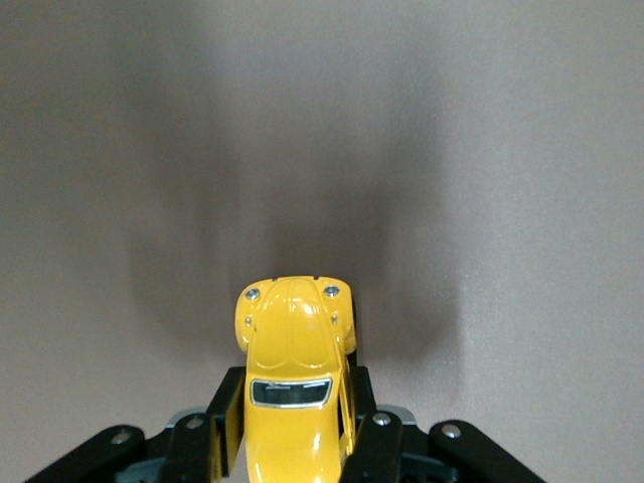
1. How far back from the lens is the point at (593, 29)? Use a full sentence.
The scene depth at the point at (593, 29) is 5.6 inches.
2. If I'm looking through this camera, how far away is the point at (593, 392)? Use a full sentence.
The z-distance from the camera to the point at (593, 392) is 6.0 inches.
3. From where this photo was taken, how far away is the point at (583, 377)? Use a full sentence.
Seen from the camera, the point at (583, 377) lies at a depth of 6.0 inches.
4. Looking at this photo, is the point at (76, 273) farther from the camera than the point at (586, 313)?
yes
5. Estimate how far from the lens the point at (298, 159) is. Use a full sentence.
Relative to the camera, the point at (298, 159) sits at a depth of 6.3 inches.
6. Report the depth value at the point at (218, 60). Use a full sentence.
The image puts the point at (218, 60) at a depth of 6.3 inches.
